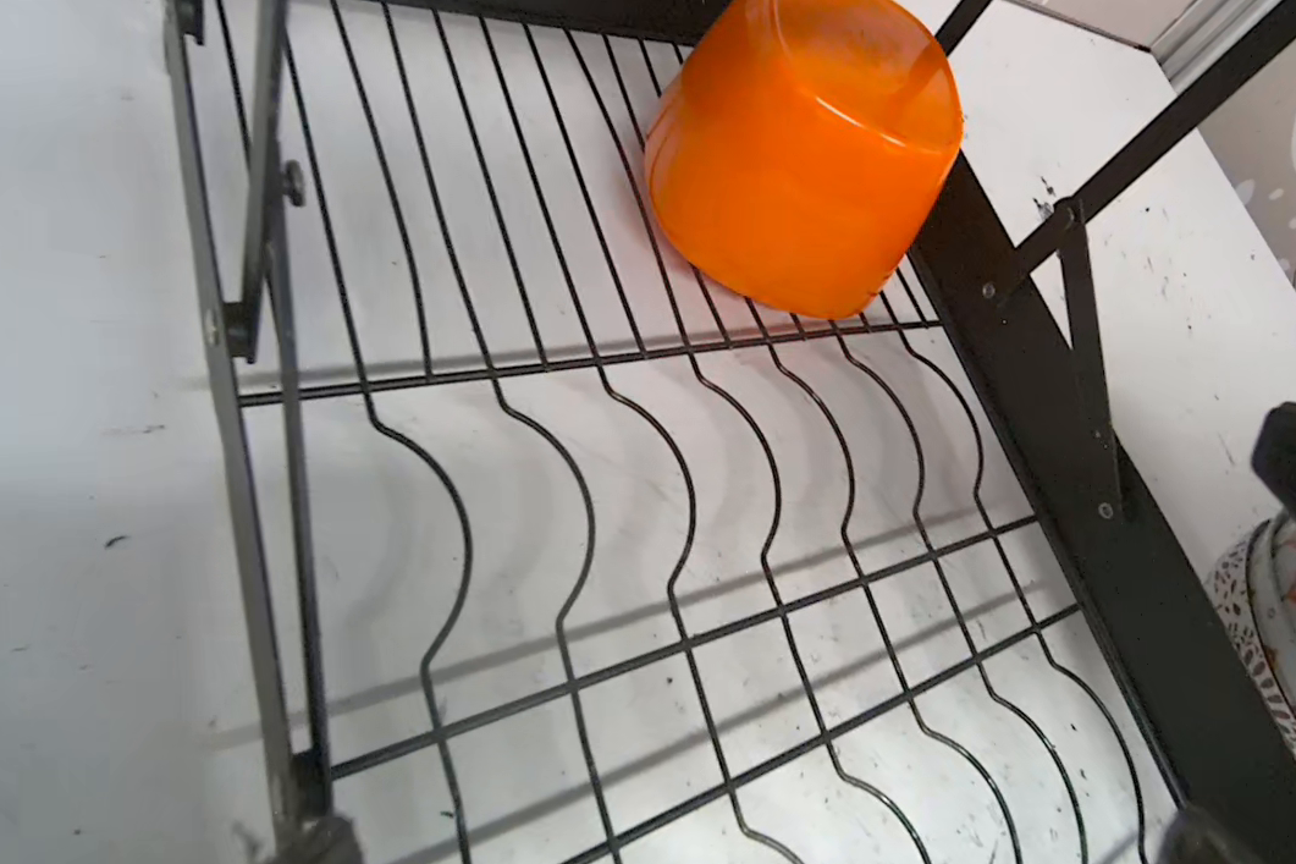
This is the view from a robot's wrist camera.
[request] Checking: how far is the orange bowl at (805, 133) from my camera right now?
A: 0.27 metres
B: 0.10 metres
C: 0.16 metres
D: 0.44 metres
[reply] A
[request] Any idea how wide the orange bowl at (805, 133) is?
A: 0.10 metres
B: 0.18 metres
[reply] A
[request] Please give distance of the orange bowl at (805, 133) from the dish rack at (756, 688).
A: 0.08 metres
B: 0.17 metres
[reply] B
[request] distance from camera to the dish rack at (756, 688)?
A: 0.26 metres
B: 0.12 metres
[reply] A
